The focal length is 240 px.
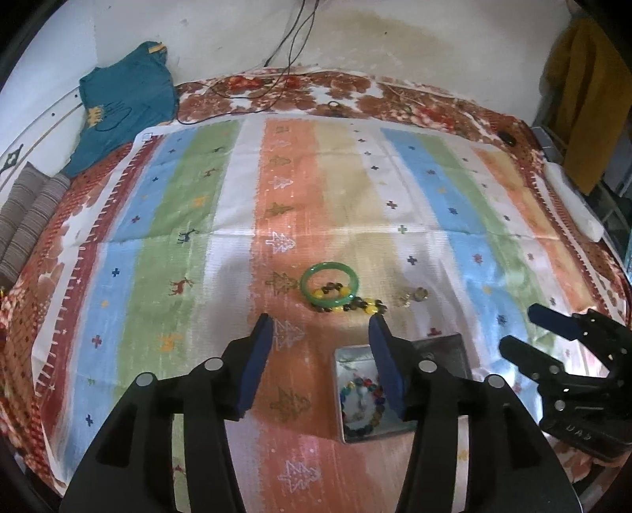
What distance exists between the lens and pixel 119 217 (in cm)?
34.0

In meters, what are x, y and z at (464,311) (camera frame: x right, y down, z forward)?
(0.207, 0.074, 0.300)

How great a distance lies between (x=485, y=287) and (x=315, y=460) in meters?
0.355

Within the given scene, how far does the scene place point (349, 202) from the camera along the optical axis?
40.0 cm

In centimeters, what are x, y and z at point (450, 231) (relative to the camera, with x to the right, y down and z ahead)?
(23.2, -5.3, 38.9)

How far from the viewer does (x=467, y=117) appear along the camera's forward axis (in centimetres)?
70.9

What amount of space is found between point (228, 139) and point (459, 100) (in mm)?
955

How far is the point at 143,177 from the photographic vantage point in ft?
1.331

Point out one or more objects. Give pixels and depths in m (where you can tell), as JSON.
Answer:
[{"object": "multicolour bead bracelet", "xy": [362, 407]}, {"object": "yellow-brown bead bracelet", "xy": [356, 304]}, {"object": "striped cloth", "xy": [198, 197], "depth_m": 0.375}, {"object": "green bangle", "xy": [330, 284]}]

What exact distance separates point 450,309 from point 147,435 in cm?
34.9

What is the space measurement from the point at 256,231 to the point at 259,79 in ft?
2.336

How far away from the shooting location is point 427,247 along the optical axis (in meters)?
0.360

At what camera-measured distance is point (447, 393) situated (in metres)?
0.061

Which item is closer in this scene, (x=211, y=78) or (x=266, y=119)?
(x=266, y=119)

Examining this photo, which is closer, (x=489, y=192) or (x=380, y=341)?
(x=380, y=341)

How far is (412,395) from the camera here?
0.213 ft

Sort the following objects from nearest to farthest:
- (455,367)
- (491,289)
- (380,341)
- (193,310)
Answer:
(380,341) → (455,367) → (193,310) → (491,289)

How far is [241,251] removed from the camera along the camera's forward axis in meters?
0.324
